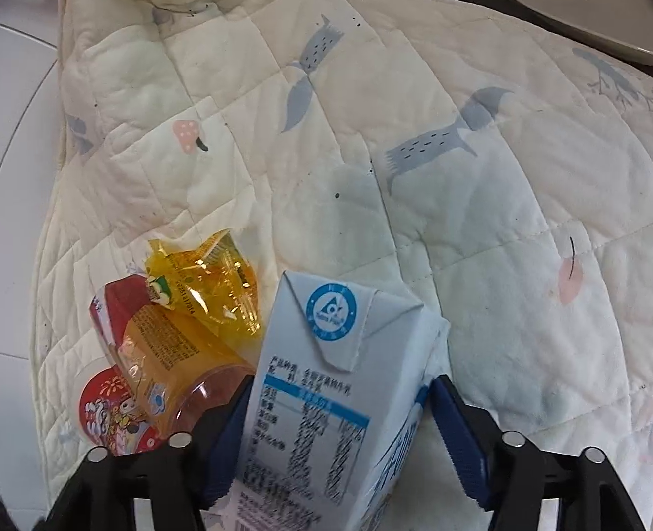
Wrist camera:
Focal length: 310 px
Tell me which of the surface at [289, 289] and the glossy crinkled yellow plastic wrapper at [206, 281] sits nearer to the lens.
The surface at [289, 289] is closest.

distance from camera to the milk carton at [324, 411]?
Approximately 7 centimetres.

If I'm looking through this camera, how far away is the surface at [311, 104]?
Depth: 19 centimetres.

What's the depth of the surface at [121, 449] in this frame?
Estimated at 14 centimetres.

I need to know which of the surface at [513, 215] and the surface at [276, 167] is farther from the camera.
The surface at [276, 167] lies farther out.

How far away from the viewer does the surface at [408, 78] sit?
Around 16 centimetres.

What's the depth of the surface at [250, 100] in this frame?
I'd say 20 centimetres.

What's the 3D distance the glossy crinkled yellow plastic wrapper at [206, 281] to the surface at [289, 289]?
I'd say 9 centimetres.

